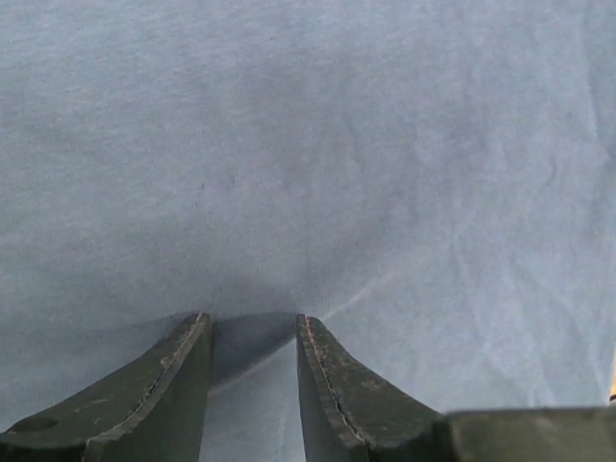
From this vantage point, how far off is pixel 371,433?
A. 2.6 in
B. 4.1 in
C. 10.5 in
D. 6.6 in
A.

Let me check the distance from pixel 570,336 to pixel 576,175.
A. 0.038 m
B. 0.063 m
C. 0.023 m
B.

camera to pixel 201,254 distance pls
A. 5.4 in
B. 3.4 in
A.

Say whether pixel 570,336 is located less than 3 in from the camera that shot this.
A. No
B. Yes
A.

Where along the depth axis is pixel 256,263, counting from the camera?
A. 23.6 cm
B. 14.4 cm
B.

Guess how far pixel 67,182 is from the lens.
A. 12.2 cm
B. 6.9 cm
A.

